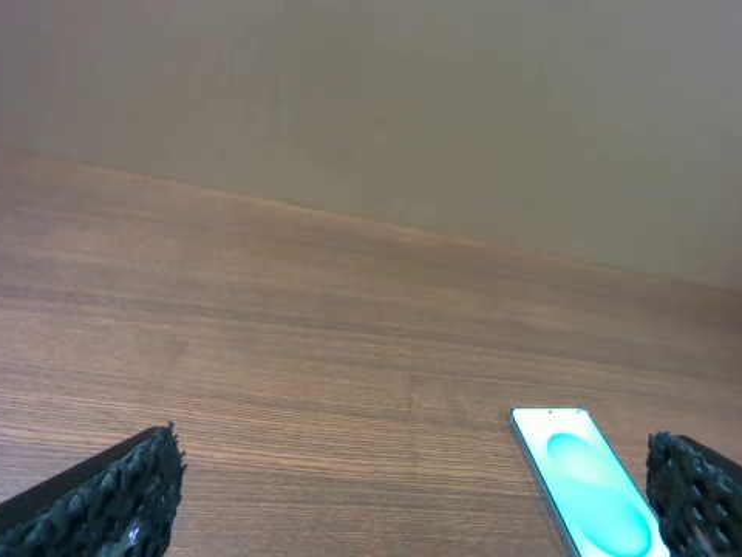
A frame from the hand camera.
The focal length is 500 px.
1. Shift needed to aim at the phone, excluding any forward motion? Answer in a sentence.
I'd say 11.4cm right and 20.0cm down.
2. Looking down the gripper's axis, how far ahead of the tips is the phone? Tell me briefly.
Something like 14.7cm.
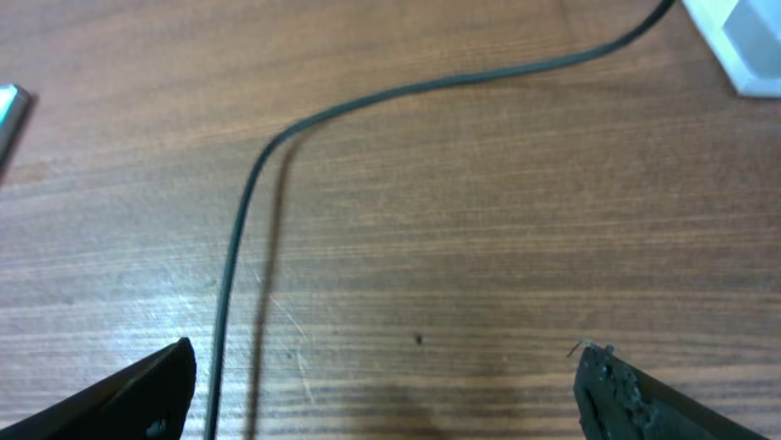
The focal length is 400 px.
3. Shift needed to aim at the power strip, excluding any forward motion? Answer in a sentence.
I'd say 13.4cm right and 7.7cm up.
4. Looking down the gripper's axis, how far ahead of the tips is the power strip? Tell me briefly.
Something like 9.7cm.
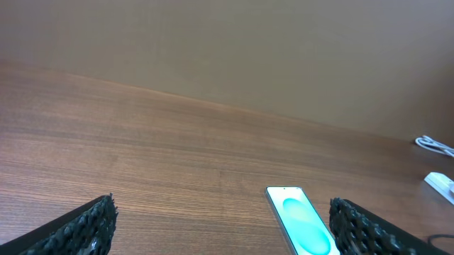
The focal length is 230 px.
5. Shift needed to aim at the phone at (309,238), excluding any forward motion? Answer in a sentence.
I'd say 11.3cm right and 20.0cm down.
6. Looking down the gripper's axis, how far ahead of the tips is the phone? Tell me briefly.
Something like 14.3cm.
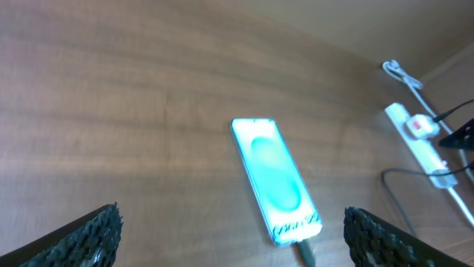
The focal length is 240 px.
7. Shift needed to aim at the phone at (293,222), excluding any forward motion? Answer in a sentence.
I'd say 5.9cm right and 11.9cm down.
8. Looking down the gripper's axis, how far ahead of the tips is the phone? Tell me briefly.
Something like 11.3cm.
